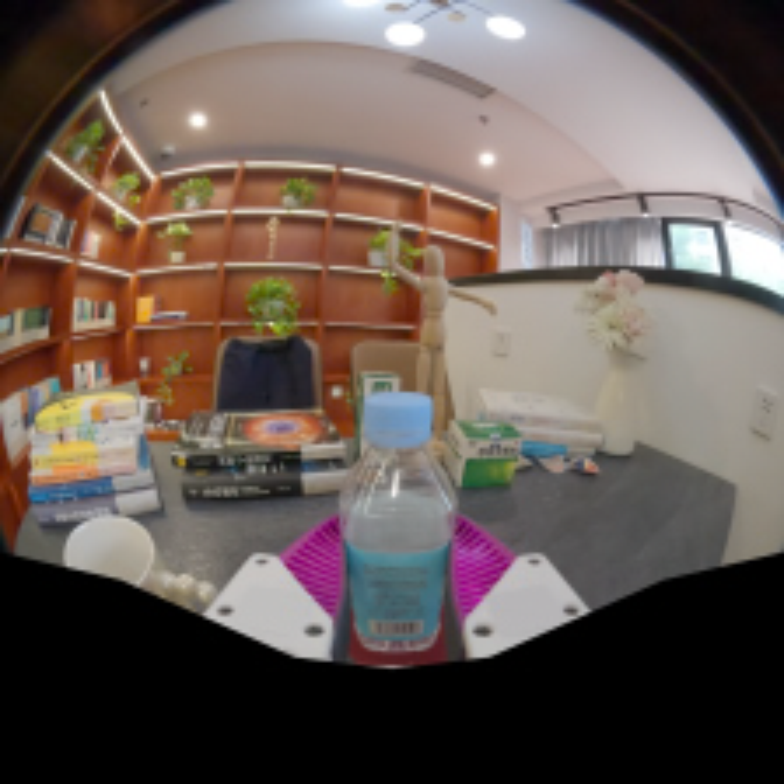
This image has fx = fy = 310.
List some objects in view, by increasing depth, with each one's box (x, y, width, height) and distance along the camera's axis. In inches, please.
- book: [182, 458, 168, 42]; 13.7 in
- wooden mannequin: [385, 224, 112, 231]; 16.5 in
- green white box: [354, 371, 48, 84]; 16.6 in
- white flower vase: [595, 350, 45, 105]; 19.1 in
- book: [476, 388, 126, 46]; 19.4 in
- chair: [214, 336, 108, 74]; 36.2 in
- chair: [350, 340, 105, 80]; 42.9 in
- potted green plant: [172, 175, 42, 35]; 60.5 in
- potted green plant: [158, 220, 34, 42]; 62.9 in
- potted green plant: [280, 178, 35, 32]; 74.6 in
- potted green plant: [158, 350, 34, 56]; 75.4 in
- potted green plant: [245, 276, 56, 60]; 79.4 in
- potted green plant: [368, 231, 56, 63]; 87.1 in

